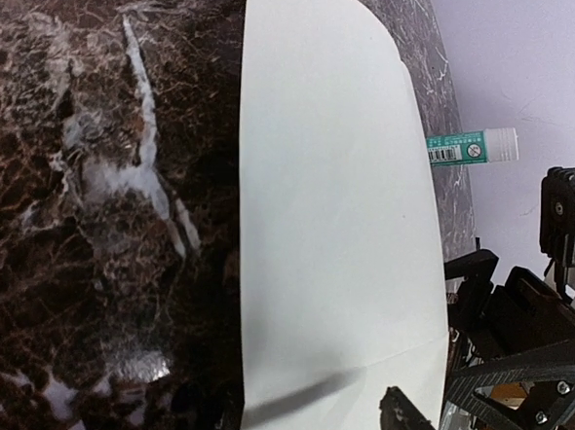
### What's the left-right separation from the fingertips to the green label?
Right by 10.2 cm.

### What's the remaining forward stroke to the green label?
15.7 cm.

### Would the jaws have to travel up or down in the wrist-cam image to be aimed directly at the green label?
Up.

